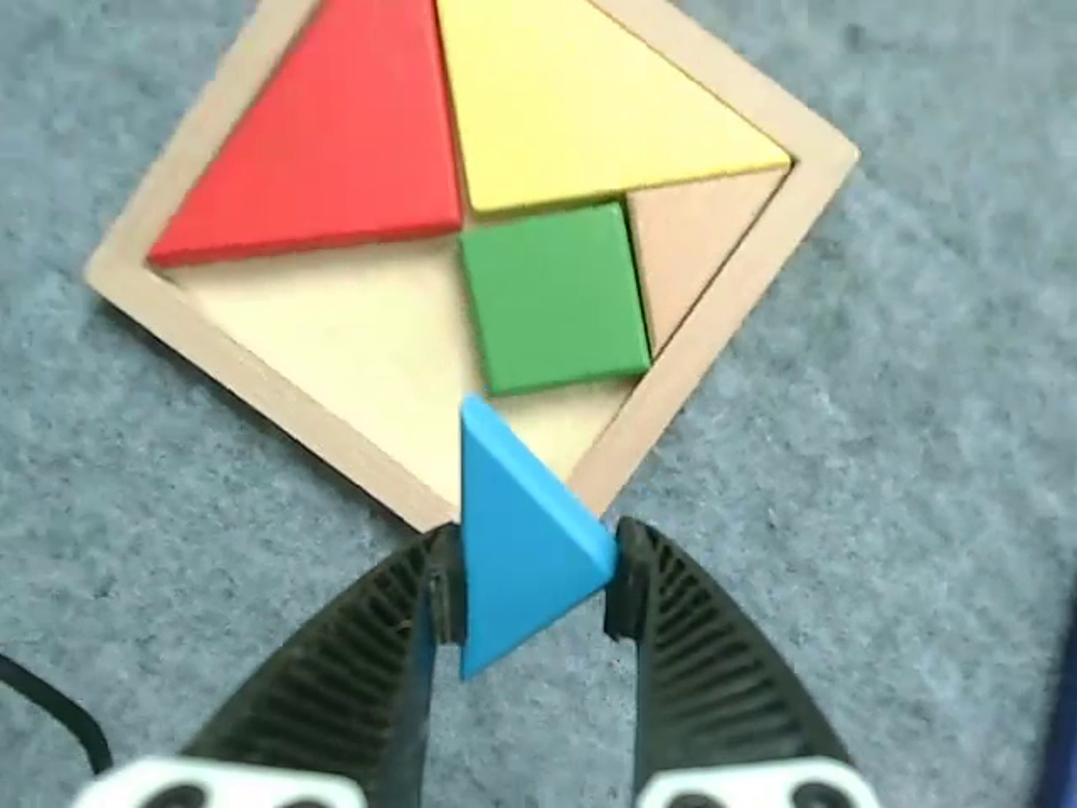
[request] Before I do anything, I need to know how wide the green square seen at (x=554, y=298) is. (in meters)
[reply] 0.036 meters
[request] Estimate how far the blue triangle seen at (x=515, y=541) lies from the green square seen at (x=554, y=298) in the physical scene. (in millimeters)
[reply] 64 millimeters
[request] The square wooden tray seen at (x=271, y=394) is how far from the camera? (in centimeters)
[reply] 16.3 centimeters
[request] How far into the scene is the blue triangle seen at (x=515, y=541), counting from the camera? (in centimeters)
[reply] 11.2 centimeters
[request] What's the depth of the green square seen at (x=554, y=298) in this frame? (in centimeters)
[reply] 16.0 centimeters
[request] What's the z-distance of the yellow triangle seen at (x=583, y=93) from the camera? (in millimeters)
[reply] 158 millimeters
